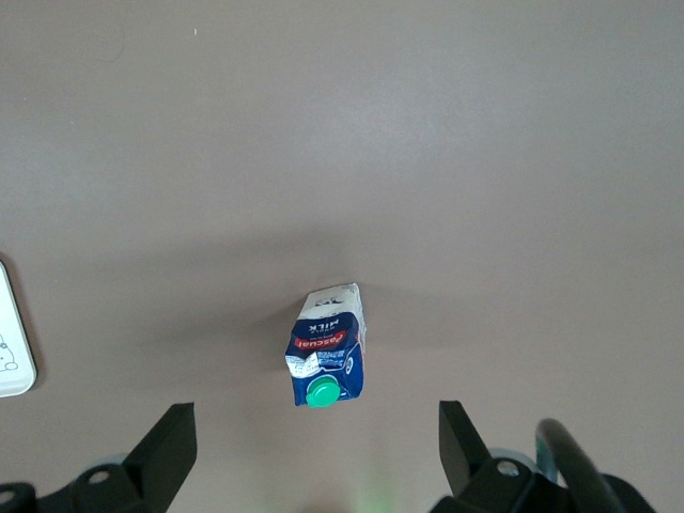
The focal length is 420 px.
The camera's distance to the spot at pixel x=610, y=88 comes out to 0.555 metres.
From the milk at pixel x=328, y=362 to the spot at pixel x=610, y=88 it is 0.524 metres.
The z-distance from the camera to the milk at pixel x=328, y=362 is 0.410 metres.
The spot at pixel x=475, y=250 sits 0.597 metres from the camera.
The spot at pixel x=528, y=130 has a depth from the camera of 0.564 metres.
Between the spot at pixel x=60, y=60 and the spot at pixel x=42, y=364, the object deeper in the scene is the spot at pixel x=42, y=364.
